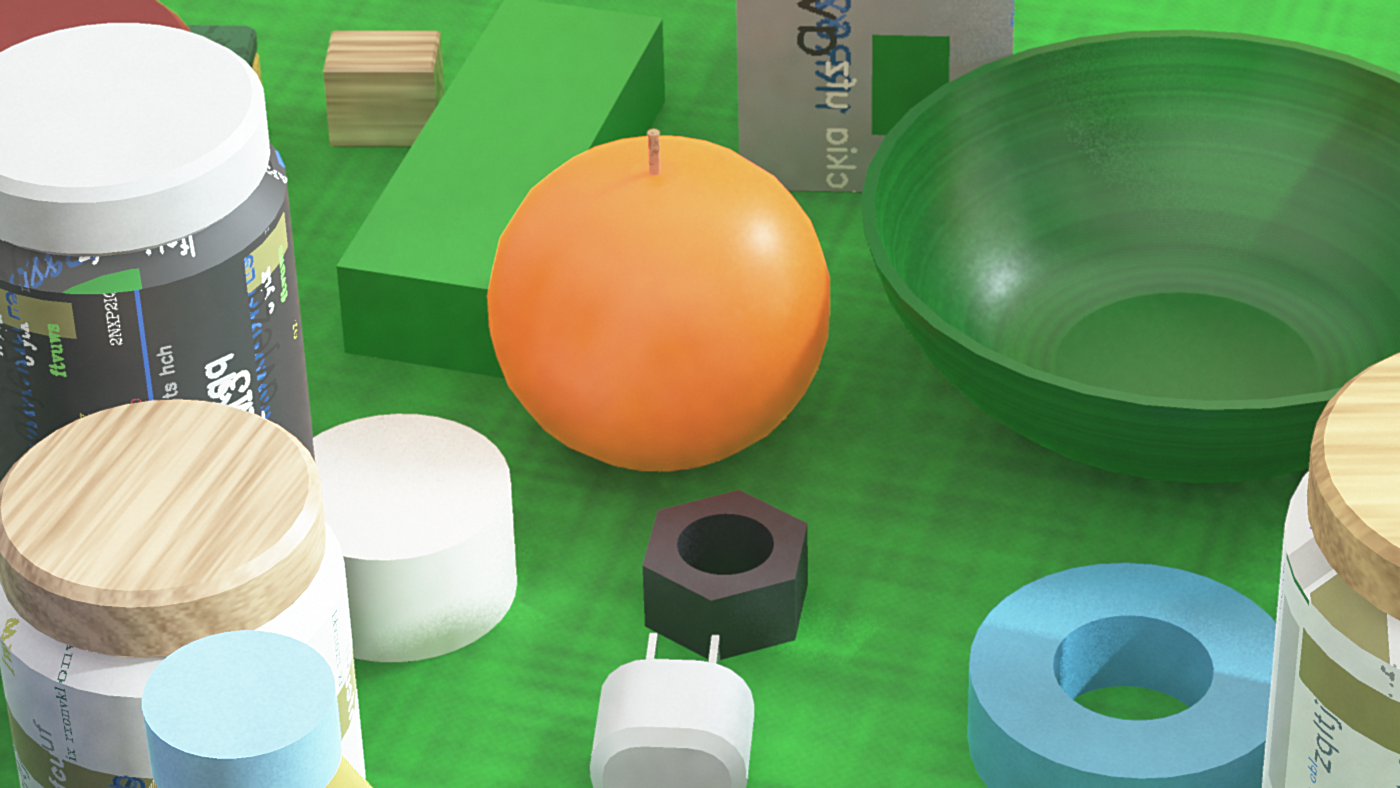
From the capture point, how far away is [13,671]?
26.78 inches

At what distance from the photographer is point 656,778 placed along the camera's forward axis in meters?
0.76

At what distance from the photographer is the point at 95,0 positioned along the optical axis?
32.49 inches

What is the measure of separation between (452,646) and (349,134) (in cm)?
19.6

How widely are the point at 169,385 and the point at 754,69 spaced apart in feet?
0.83

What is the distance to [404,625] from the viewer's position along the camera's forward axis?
80.7 centimetres

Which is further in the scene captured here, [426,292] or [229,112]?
[426,292]

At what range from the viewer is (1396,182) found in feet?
2.94

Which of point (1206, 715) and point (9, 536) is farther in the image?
point (1206, 715)

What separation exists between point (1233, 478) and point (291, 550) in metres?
0.24

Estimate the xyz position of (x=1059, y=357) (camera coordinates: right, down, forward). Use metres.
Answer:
(0.082, -0.008, 0.887)

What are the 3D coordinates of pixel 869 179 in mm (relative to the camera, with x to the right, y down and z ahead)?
(38, -48, 867)

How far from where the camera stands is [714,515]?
0.82 meters

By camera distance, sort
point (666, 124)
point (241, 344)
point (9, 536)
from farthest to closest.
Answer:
1. point (666, 124)
2. point (241, 344)
3. point (9, 536)

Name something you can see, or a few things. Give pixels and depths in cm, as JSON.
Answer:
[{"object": "cap", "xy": [418, 533], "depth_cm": 80.3}]

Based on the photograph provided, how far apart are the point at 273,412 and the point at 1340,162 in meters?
0.29

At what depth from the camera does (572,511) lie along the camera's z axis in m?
0.85

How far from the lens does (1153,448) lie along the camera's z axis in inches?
31.98
